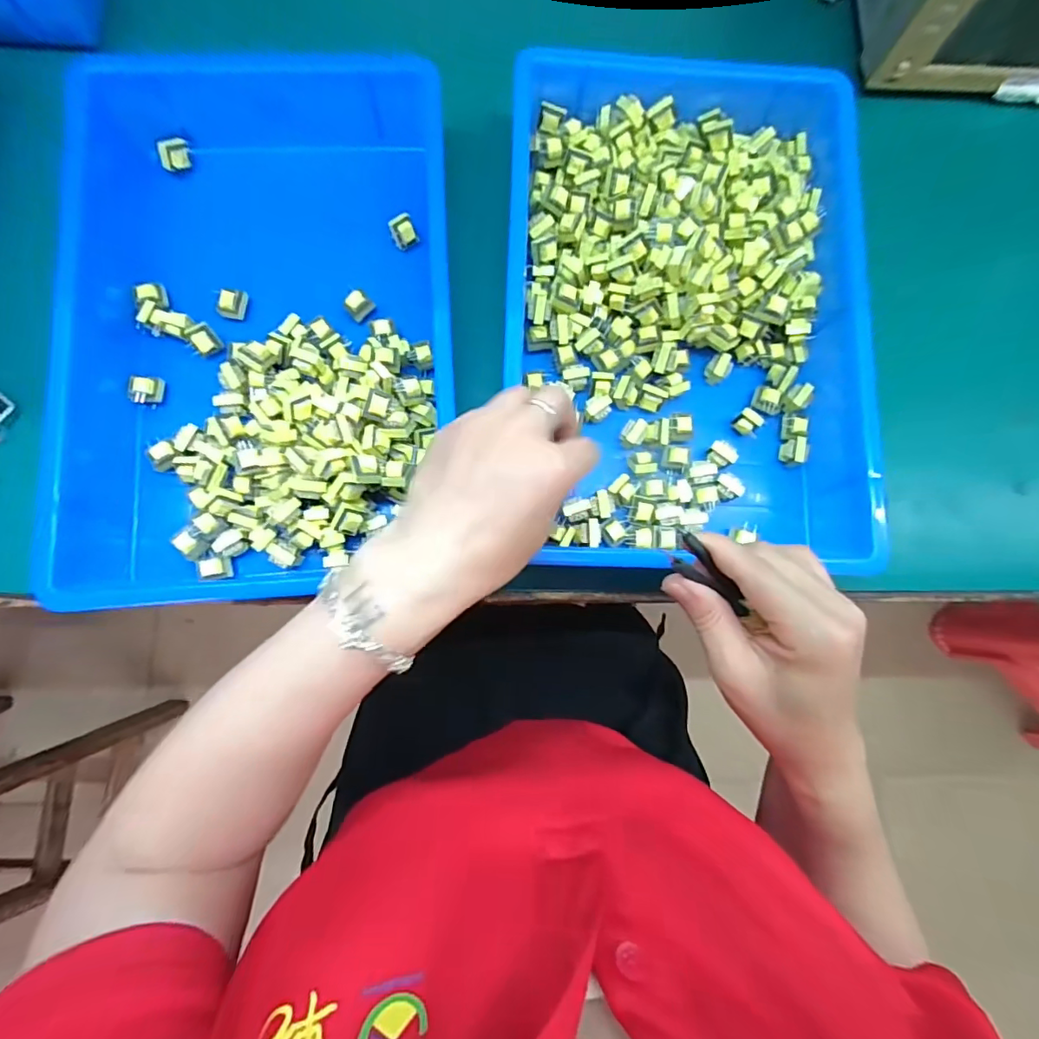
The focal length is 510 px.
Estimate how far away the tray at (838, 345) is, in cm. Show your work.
Endpoints: (707, 60), (710, 529)
Physical size: about 34.3 cm
Size in the image = sqrt((710 - 707)^2 + (529 - 60)^2) = 469 px
Distance from the camera = focal length * physical size / size in the image = 510 * 34.3 / 469 = 37.3 cm
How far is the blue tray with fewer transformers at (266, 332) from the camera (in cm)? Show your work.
Endpoints: (242, 58), (242, 602)
Physical size: about 38.9 cm
Size in the image = 602 - 58 = 544 px
Distance from the camera = focal length * physical size / size in the image = 510 * 38.9 / 544 = 36.5 cm
